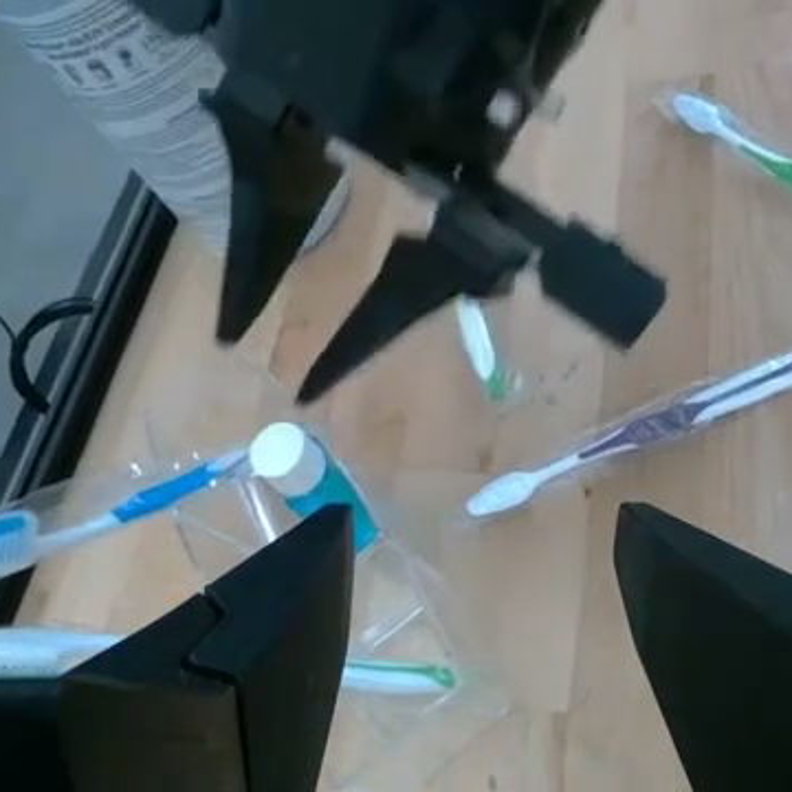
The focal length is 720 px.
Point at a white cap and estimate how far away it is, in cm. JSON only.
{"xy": [284, 454], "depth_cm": 26.1}
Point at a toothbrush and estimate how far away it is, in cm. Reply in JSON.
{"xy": [773, 377], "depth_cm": 30.6}
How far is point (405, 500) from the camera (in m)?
0.34
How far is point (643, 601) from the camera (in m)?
0.10
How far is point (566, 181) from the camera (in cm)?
39.9
